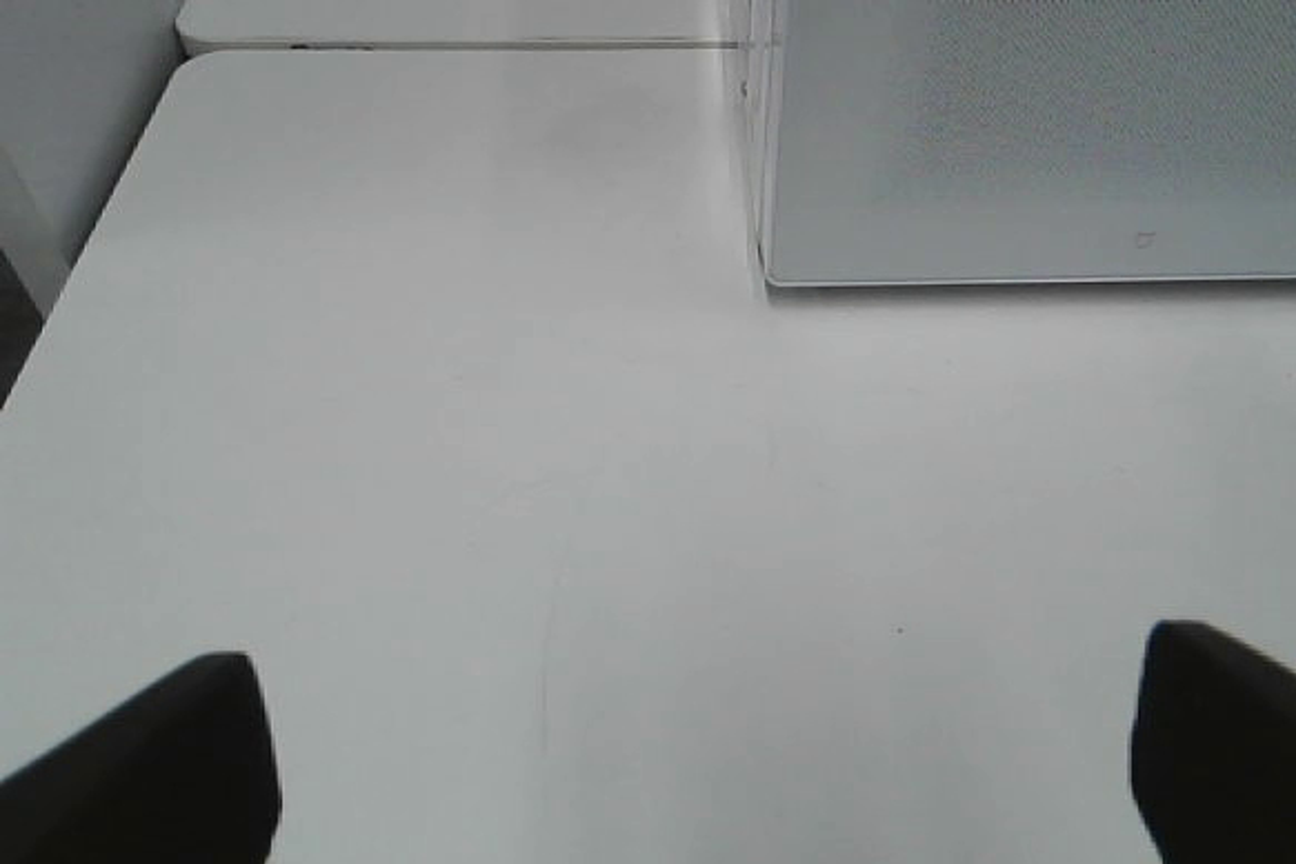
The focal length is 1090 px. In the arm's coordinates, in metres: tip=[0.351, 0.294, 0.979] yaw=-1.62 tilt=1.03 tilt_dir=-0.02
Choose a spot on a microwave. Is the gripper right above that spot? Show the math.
Microwave: at (941, 143)
Spot straight below the gripper: below the picture
Gap right in the picture ~ 0.098 m
Gap up in the picture ~ 0.358 m
Picture right, in the arm's axes = (cos(yaw), sin(yaw)) = (cos(-1.62), sin(-1.62)) = (-0.049, -0.999)
Picture up, in the arm's axes = (-sin(yaw), cos(yaw)) = (0.999, -0.049)
Move = gap right * picture right + gap up * picture up = 0.098 * (-0.049, -0.999) + 0.358 * (0.999, -0.049) = (0.353, -0.115) m
New position = tip + move = (0.351, 0.294) + (0.353, -0.115) = (0.704, 0.179) m
Length of the move = sqrt(0.353**2 + (-0.115)**2) = 0.371 m
Lined up (within 0.02 m)? 0.371 >= 0.02, so no
